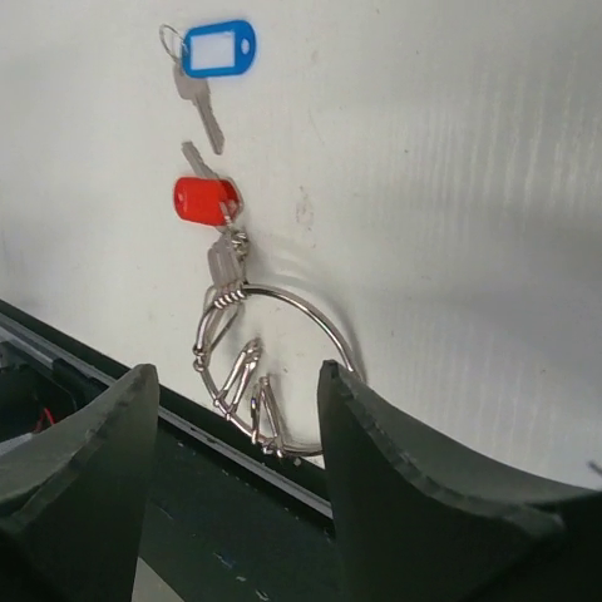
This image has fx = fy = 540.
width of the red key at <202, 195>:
2.2 centimetres
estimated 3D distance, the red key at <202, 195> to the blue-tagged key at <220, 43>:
6.8 centimetres
